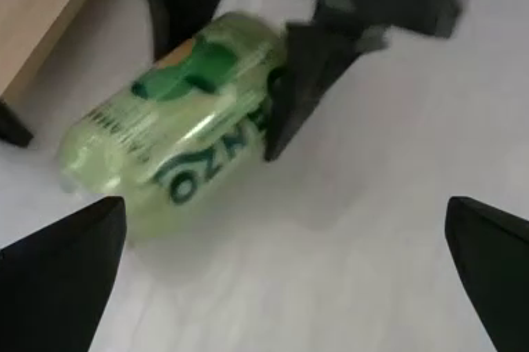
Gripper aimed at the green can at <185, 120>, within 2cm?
No.
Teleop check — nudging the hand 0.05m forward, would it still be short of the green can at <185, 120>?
Yes.
